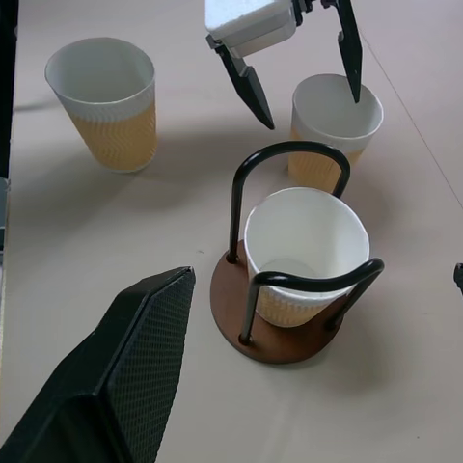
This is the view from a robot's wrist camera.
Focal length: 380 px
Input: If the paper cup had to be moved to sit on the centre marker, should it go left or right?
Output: right
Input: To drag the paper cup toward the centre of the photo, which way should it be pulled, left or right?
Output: right
